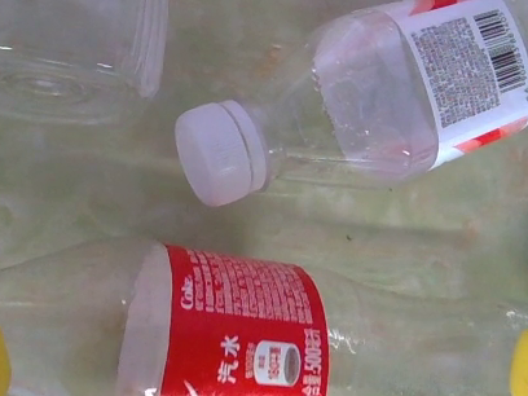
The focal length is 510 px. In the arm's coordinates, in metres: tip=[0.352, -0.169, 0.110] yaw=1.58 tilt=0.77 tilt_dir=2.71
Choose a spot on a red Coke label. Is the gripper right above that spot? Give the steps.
Red Coke label: at (247, 360)
Going straight down, the gripper lands at: (203, 303)
Error right in the image ≈ 0.011 m
Error up in the image ≈ -0.014 m
Image right, in the arm's axes = (cos(yaw), sin(yaw)) = (cos(1.58), sin(1.58)) = (-0.009, 1.000)
Image up, in the arm's axes = (-sin(yaw), cos(yaw)) = (-1.000, -0.009)
Move = error right × image right + error up × image up = 0.011 × (-0.009, 1.000) + (-0.014) × (-1.000, -0.009) = (0.014, 0.011) m
Goal = tip + move = (0.352, -0.169) + (0.014, 0.011) = (0.366, -0.158) m
Length of the move = √(0.014² + 0.011²) = 0.018 m
Lined up (within 0.02 m)? 0.018 < 0.02, so yes
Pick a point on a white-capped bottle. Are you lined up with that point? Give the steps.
White-capped bottle: at (414, 82)
Going straight down, the gripper lands at: (203, 303)
Error right in the image ≈ 0.066 m
Error up in the image ≈ 0.066 m
Image right, in the arm's axes = (cos(yaw), sin(yaw)) = (cos(1.58), sin(1.58)) = (-0.009, 1.000)
Image up, in the arm's axes = (-sin(yaw), cos(yaw)) = (-1.000, -0.009)
Move = error right × image right + error up × image up = 0.066 × (-0.009, 1.000) + 0.066 × (-1.000, -0.009) = (-0.067, 0.065) m
Goal = tip + move = (0.352, -0.169) + (-0.067, 0.065) = (0.285, -0.104) m
Length of the move = √((-0.067)² + 0.065²) = 0.093 m
Lined up (within 0.02 m)? 0.093 ≥ 0.02, so no
